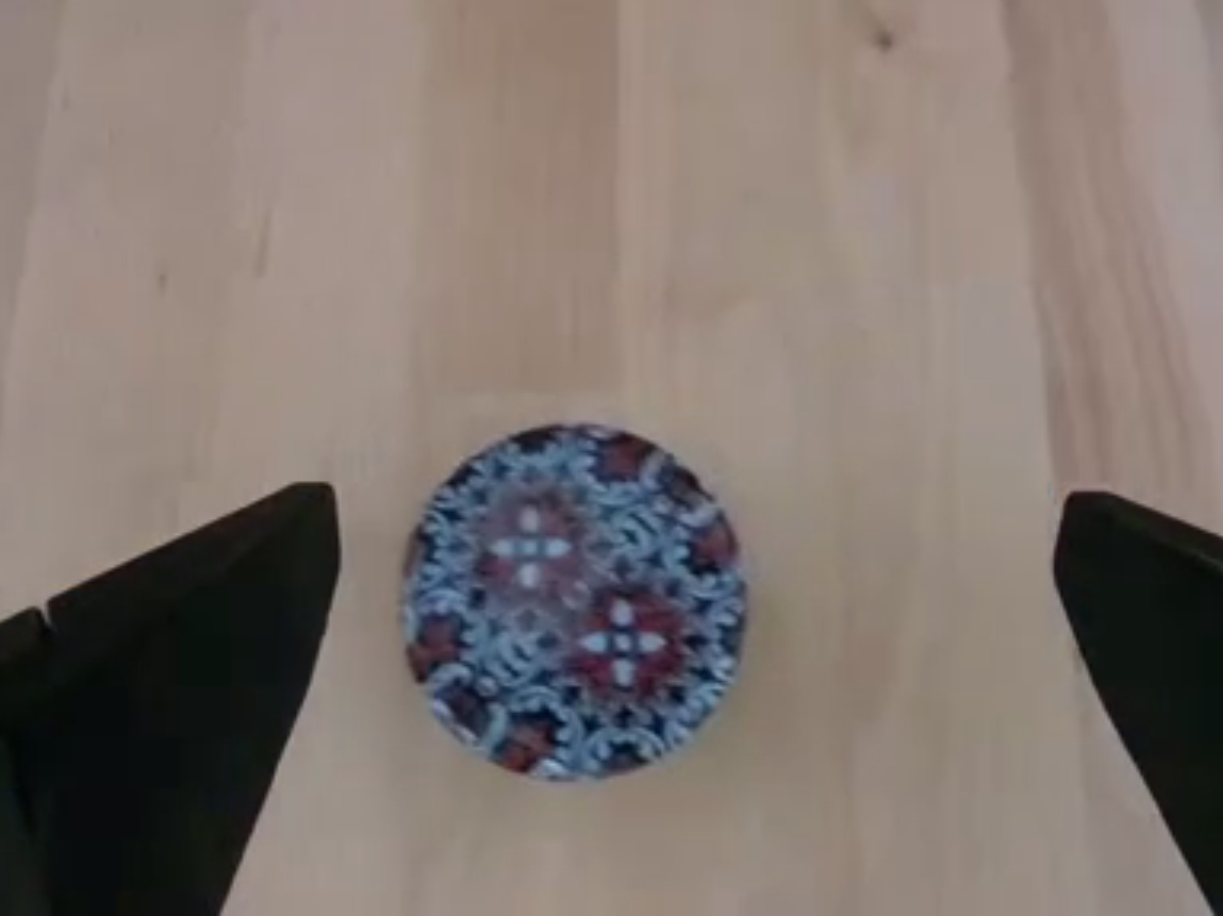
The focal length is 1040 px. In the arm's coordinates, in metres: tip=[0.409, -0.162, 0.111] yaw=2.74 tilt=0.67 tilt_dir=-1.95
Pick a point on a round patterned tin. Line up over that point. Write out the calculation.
Round patterned tin: at (573, 604)
Where the gripper would land: (663, 596)
Gap right in the picture ≈ -0.016 m
Gap up in the picture ≈ -0.001 m
Picture right, in the arm's axes = (cos(yaw), sin(yaw)) = (cos(2.74), sin(2.74)) = (-0.920, 0.391)
Picture up, in the arm's axes = (-sin(yaw), cos(yaw)) = (-0.391, -0.920)
Move = gap right * picture right + gap up * picture up = -0.016 * (-0.920, 0.391) + (-0.001) * (-0.391, -0.920) = (0.015, -0.005) m
Goal = tip + move = (0.409, -0.162) + (0.015, -0.005) = (0.424, -0.167) m
Length of the move = sqrt(0.015^2 + (-0.005)^2) = 0.016 m
Lined up before moving (within 0.02 m)? 0.016 < 0.02, so yes
